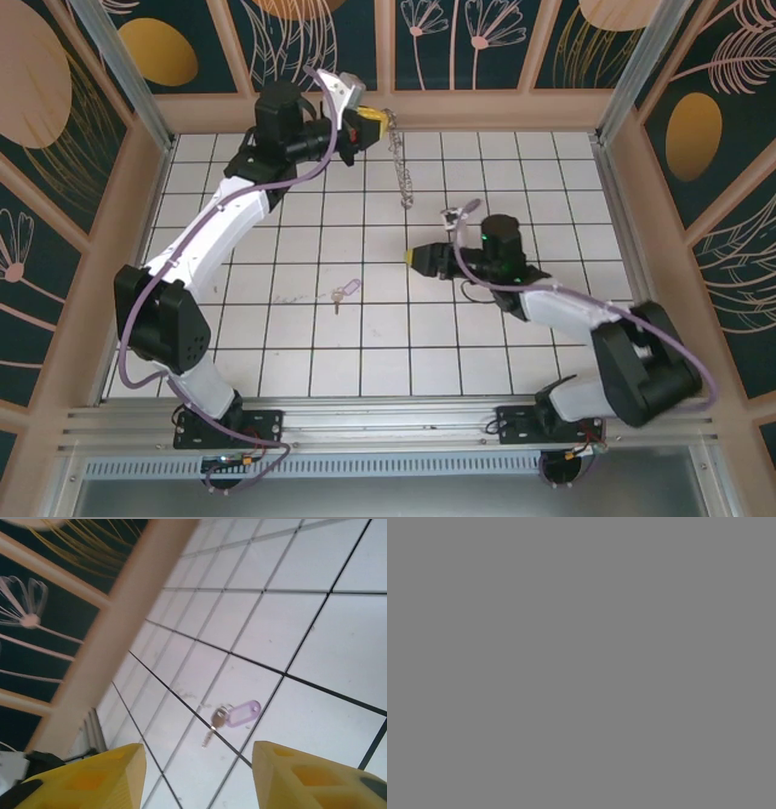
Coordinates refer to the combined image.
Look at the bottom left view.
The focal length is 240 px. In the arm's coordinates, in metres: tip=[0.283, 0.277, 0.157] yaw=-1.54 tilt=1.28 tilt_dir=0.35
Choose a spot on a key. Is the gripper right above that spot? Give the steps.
Key: at (235, 714)
Going straight down, the gripper lands at: (347, 801)
Offset right in the picture ≈ -0.087 m
Offset up in the picture ≈ 0.103 m
Picture right, in the arm's axes = (cos(yaw), sin(yaw)) = (cos(-1.54), sin(-1.54)) = (0.031, -1.000)
Picture up, in the arm's axes = (-sin(yaw), cos(yaw)) = (1.000, 0.031)
Move = offset right × picture right + offset up × picture up = -0.087 × (0.031, -1.000) + 0.103 × (1.000, 0.031) = (0.100, 0.090) m
Target = tip + move = (0.283, 0.277) + (0.100, 0.090) = (0.383, 0.367) m
Distance to move = √(0.100² + 0.090²) = 0.135 m
Lined up (within 0.02 m)? 0.135 ≥ 0.02, so no
